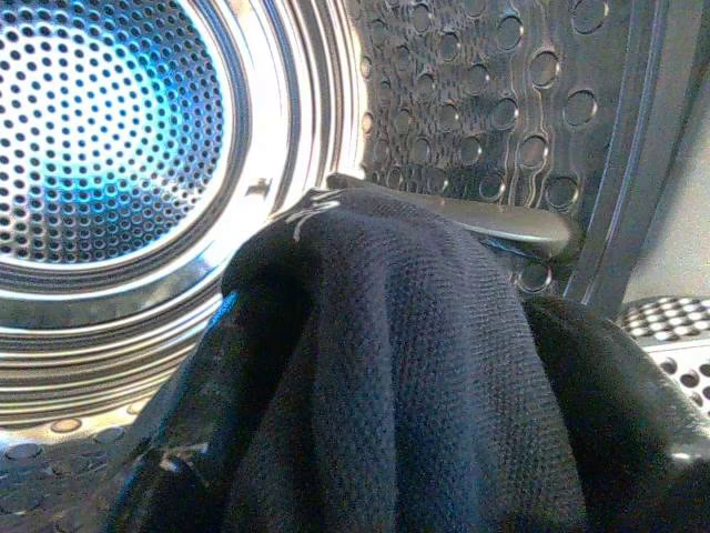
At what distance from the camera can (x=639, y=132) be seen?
0.232m

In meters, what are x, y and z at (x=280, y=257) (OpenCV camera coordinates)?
(-0.013, -0.001, 0.074)

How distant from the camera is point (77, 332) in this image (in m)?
0.458

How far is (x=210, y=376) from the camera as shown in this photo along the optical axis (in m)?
0.065

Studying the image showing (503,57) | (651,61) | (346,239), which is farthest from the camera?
(503,57)

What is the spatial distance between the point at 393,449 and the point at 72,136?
0.522 meters

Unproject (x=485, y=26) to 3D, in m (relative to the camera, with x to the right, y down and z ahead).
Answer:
(0.092, -0.178, 0.334)

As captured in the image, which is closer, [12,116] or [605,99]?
[605,99]

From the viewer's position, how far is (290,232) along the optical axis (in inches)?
2.88

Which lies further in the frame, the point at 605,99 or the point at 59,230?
the point at 59,230

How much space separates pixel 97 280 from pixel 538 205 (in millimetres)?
439

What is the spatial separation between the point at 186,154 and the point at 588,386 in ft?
1.704

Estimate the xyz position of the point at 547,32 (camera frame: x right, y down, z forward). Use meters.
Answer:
(0.118, -0.147, 0.284)

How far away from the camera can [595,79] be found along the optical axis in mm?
258

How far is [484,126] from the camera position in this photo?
365 mm

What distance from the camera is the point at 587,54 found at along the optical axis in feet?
0.852

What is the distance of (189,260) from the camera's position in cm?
52.8

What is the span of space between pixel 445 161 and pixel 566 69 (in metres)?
0.165

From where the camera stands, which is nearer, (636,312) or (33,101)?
(636,312)

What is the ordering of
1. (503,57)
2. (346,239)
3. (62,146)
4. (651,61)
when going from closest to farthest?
1. (346,239)
2. (651,61)
3. (503,57)
4. (62,146)

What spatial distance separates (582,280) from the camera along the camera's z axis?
0.267 metres

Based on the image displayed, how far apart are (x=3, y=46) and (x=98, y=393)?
0.336 metres

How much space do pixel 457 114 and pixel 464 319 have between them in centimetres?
37.4
